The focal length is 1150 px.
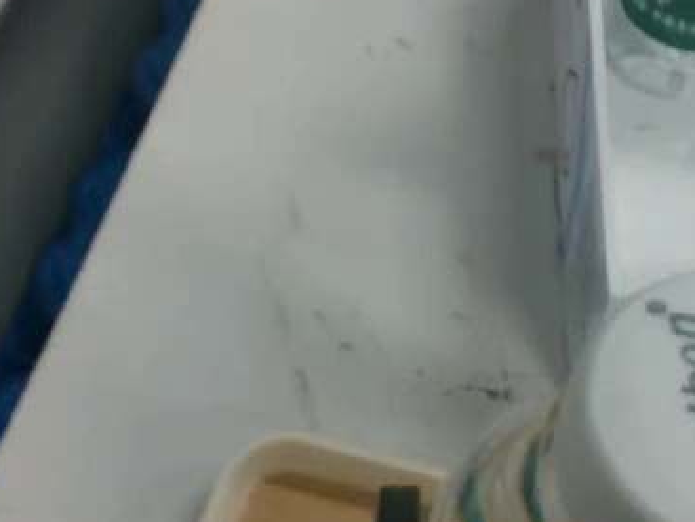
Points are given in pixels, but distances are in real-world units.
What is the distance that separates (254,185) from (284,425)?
0.095m

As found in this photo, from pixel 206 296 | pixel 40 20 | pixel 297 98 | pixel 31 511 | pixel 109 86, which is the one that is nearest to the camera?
pixel 31 511

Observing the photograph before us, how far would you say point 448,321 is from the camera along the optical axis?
390 mm

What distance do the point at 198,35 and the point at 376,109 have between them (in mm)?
79

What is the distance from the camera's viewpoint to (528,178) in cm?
41.6

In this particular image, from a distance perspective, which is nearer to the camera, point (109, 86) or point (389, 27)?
point (389, 27)

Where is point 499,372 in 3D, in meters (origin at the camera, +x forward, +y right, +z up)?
(0.379, 0.051, -0.037)

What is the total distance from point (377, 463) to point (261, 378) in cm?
5.6

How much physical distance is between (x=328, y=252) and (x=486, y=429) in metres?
0.086

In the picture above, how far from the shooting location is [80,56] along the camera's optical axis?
0.651 m

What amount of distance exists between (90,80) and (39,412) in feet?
1.048

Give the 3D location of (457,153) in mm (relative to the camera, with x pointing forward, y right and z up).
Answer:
(424, 40, 39)

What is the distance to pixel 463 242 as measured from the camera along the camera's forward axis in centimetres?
40.5

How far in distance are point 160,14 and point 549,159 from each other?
0.360 meters

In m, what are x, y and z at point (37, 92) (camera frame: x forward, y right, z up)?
(0.619, -0.163, 0.088)

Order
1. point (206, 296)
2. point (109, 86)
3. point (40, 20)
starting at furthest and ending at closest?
point (109, 86)
point (40, 20)
point (206, 296)

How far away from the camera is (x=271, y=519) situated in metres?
0.354

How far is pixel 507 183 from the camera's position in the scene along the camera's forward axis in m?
0.416

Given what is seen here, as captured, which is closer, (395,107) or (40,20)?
(395,107)

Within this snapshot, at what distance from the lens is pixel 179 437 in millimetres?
375

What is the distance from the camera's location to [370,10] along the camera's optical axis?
460mm

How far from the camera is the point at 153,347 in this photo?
0.392 meters

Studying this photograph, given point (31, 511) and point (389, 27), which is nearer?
point (31, 511)
